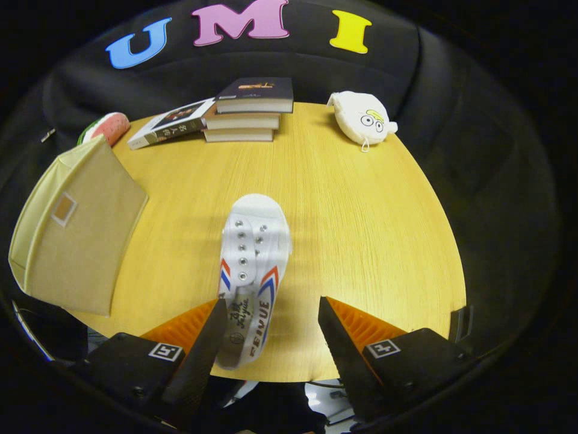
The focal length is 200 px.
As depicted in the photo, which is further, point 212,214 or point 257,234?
point 212,214

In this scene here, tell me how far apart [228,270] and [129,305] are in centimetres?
20.4

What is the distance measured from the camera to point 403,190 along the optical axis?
13.58 inches

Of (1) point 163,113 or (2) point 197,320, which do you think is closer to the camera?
(2) point 197,320

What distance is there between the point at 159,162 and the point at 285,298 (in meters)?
0.42

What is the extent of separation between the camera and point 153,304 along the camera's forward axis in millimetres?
208

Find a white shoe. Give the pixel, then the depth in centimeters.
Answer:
(251, 264), 19.0 centimeters

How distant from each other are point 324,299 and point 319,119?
53.4cm

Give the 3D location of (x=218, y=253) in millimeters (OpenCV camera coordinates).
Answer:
(-98, 58, 260)

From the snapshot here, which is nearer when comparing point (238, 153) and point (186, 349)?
point (186, 349)

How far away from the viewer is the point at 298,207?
12.15 inches

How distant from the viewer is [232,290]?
6.84 inches

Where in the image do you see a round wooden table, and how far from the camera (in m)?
(353, 229), 0.288 m

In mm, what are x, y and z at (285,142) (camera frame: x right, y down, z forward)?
(-6, -191, 414)

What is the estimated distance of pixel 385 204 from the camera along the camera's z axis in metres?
0.32

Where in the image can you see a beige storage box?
(76,235)

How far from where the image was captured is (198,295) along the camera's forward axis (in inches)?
8.79

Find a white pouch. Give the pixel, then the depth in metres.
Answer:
(363, 117), 0.365 metres

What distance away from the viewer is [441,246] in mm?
274

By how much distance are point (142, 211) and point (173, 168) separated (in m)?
0.13

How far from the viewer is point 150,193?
0.32m
